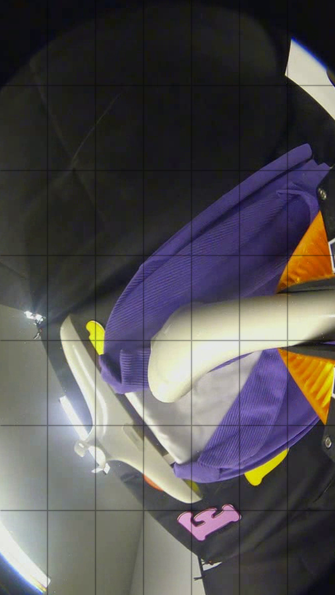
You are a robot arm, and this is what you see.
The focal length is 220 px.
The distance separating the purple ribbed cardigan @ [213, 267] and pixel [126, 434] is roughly 10.0 inches.
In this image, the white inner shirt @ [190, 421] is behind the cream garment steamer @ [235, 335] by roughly 4.8 inches.
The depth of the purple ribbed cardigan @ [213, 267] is 8.8 inches.
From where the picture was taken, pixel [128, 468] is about 31.0 inches away.
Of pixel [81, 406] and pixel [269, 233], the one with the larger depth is pixel [81, 406].
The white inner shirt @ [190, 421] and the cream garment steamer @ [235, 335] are 7.0 inches apart.
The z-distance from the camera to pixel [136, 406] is 9.9 inches.
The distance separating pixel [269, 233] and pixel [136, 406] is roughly 11.1 inches.
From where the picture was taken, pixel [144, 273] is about 9.8 inches away.
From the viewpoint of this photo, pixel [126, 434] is 10.1 inches away.
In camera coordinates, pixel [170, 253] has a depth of 9.6 inches.
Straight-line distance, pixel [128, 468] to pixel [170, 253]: 40.6 inches.
